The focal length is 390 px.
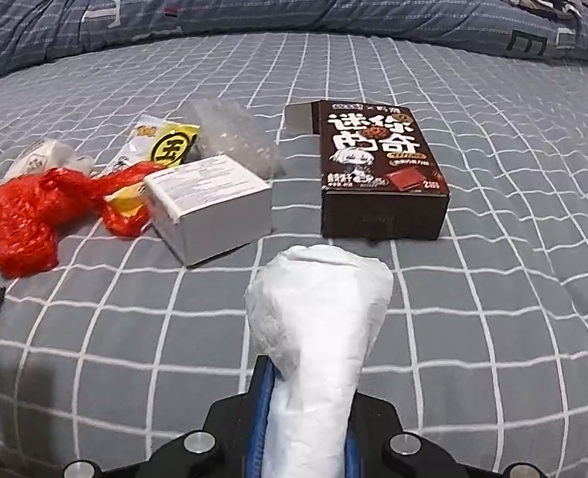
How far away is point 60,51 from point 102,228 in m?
0.927

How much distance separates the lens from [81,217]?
12.34 inches

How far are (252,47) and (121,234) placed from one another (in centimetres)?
62.3

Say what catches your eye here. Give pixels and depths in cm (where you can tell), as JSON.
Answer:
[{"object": "clear plastic wrapper", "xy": [239, 139]}, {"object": "crumpled white tissue wad", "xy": [314, 366], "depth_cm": 8.9}]

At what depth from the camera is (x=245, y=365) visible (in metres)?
0.203

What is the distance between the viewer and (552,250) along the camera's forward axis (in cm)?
28.2

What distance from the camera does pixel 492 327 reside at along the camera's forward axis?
216 mm

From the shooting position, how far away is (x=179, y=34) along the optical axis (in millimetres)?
883

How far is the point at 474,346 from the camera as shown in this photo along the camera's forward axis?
0.207 meters

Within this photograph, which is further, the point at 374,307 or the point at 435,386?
the point at 435,386

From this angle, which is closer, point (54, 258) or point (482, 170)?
point (54, 258)

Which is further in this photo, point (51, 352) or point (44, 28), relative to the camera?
point (44, 28)

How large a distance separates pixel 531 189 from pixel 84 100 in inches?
26.10

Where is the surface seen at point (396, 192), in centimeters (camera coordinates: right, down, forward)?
(6.9, -3.2, 25.6)

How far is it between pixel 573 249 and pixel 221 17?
88.3cm

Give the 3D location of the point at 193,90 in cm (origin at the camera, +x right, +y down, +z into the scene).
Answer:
(-15.2, -22.7, 55.4)

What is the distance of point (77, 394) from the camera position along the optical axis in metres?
0.188

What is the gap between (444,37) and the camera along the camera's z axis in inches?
32.12
